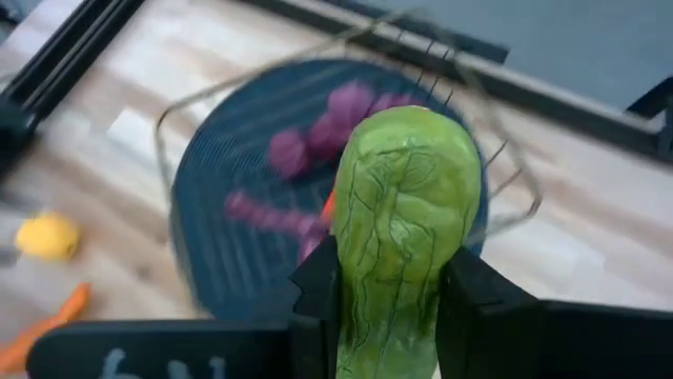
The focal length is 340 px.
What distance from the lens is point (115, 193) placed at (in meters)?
0.450

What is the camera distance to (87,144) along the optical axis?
48.1 cm

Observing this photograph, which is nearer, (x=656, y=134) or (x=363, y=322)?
(x=363, y=322)

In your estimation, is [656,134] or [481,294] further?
[656,134]

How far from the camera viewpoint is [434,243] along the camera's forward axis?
0.266ft

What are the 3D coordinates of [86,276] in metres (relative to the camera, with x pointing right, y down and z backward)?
(-0.316, 0.105, -0.418)

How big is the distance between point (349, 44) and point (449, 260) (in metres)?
0.450

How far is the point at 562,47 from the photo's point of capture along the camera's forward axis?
1314 mm

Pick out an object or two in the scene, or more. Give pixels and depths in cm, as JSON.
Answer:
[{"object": "held green pepper", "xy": [405, 232], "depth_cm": 8.1}]

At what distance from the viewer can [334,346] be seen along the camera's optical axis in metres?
0.083

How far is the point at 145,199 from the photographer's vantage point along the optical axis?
441mm

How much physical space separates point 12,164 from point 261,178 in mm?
381

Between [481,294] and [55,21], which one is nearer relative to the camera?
[481,294]

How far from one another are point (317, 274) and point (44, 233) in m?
0.478

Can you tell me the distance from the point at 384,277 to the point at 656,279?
1.329ft

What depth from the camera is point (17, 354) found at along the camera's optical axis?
3.6 centimetres

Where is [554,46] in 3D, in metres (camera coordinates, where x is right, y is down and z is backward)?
(0.839, -0.567, -1.318)

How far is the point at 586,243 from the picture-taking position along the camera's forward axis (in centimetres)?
35.8
